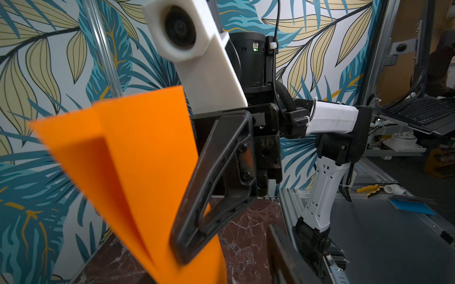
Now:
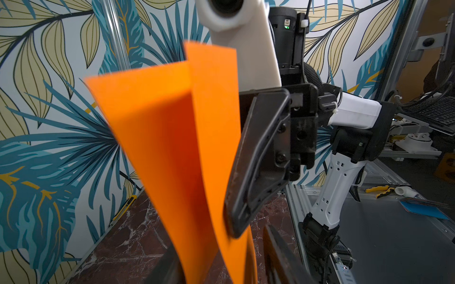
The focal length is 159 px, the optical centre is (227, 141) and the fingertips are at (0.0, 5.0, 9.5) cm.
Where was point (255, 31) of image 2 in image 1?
[214, 61]
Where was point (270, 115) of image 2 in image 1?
[227, 138]
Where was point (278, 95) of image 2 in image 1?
[237, 117]
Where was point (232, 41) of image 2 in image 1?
[195, 69]
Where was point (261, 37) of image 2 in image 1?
[220, 66]
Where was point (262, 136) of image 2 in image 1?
[217, 160]
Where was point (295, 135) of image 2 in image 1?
[260, 152]
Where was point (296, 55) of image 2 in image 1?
[268, 74]
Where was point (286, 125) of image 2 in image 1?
[247, 145]
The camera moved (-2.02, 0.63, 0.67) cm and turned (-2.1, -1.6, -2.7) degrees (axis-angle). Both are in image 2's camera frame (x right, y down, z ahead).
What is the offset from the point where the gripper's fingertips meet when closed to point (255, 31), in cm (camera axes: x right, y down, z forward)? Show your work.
In image 1: (214, 61)
Lens distortion: small
Corrected for the turn = (214, 61) rotated by (2.1, 1.6, 2.7) degrees = (222, 53)
Disparity in x = 222 - 255 = -33 px
Pixels from centre = 222 - 227 = -5 px
Depth = (focal length * move right - pixels from centre * move ahead) / disparity = (159 * (-2.02) - (-5) * 0.67) / (-33) = (-321.18 - (-3.35)) / (-33) = -317.83 / (-33) = 9.6 cm
Right of the camera ~ 1.7 cm
Down from the camera ~ -6.2 cm
Offset = (right, down, depth) - fingertips = (1.7, -6.2, 9.6) - (0.0, 5.0, 9.5) = (1.7, -11.2, 0.1) cm
Between the fingers? no
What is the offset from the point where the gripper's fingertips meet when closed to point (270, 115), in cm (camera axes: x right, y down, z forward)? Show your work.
In image 1: (227, 138)
Lens distortion: small
Corrected for the turn = (227, 138) rotated by (2.1, 1.6, 2.7) degrees = (232, 132)
Disparity in x = 232 - 270 = -38 px
Pixels from centre = 232 - 227 = 5 px
Depth = (focal length * move right - pixels from centre * move ahead) / disparity = (159 * (-2.02) - 5 * 0.67) / (-38) = (-321.18 - 3.35) / (-38) = -324.53 / (-38) = 8.5 cm
Right of the camera = (x - centre x) * depth / focal length = (270 - 227) * 8.5 / 159 = 2.3 cm
Down from the camera = (y - centre y) * depth / focal length = (115 - 141) * 8.5 / 159 = -1.4 cm
Offset = (right, down, depth) - fingertips = (2.3, -1.4, 8.5) - (0.0, 5.0, 9.5) = (2.3, -6.4, -1.0) cm
Between the fingers? no
